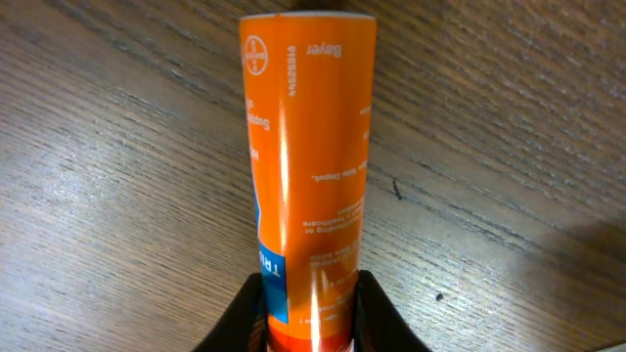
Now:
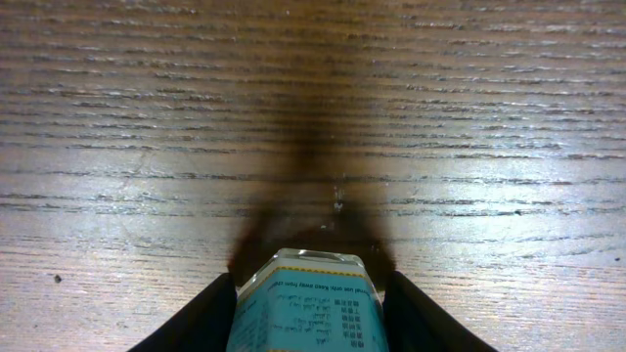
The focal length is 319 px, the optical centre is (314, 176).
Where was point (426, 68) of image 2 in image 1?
out of view
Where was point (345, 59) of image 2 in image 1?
out of view
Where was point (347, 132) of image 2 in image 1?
out of view
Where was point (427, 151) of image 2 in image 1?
out of view
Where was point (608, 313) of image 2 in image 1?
out of view
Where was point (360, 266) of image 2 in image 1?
out of view
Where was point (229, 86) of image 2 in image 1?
out of view
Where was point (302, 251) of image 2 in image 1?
out of view
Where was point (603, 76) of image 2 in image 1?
out of view
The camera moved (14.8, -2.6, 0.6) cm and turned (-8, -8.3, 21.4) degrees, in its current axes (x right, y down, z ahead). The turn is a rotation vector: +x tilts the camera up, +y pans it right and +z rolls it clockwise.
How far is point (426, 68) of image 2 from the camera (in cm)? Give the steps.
In image 1: out of view, so can't triangulate
Estimated depth ≈ 6.4 cm
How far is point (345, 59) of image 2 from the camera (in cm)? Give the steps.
In image 1: out of view, so can't triangulate
Estimated depth ≈ 6.3 cm
